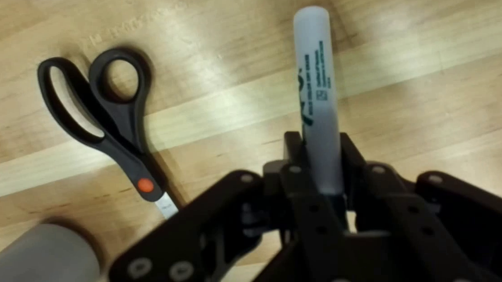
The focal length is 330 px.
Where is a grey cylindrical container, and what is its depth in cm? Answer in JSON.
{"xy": [41, 256], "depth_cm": 23.3}
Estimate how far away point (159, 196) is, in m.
0.230
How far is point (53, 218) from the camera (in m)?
0.274
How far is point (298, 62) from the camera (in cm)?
16.2
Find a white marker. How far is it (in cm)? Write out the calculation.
Location: (316, 79)
Endpoints: (300, 102), (335, 99)
Size in the image = sqrt((335 - 300)^2 + (102 - 99)^2) = 35 px
True size ≈ 1.7 cm
Depth = focal length * true size / size in the image = 330 * 1.7 / 35 = 16.0 cm
